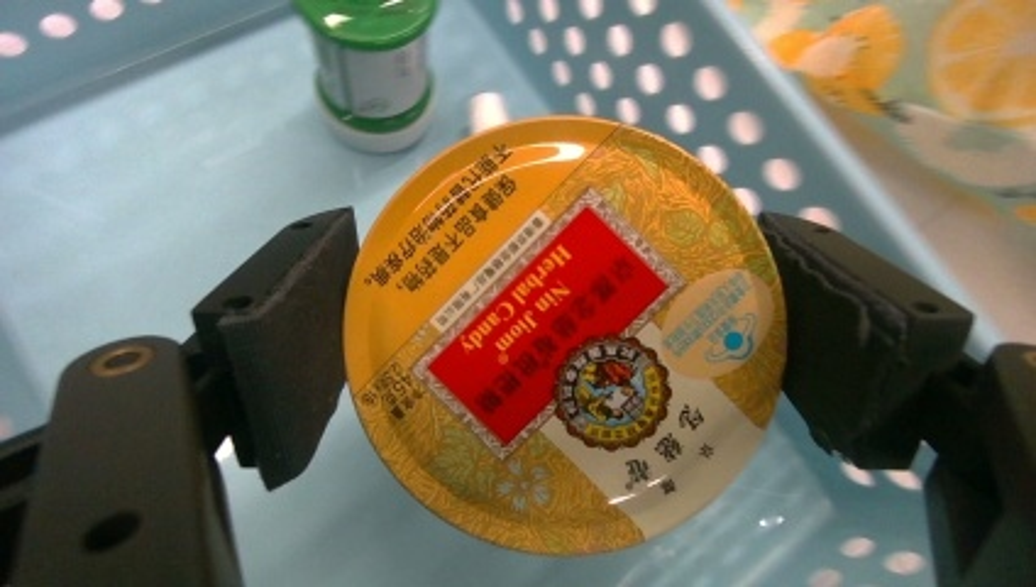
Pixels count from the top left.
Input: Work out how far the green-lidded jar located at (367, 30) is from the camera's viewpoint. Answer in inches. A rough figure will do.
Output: 6 in
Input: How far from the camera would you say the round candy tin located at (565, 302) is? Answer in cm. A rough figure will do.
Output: 8 cm
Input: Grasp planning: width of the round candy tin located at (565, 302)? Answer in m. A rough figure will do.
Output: 0.07 m
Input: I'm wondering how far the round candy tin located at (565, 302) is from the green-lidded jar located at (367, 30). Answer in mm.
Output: 106 mm
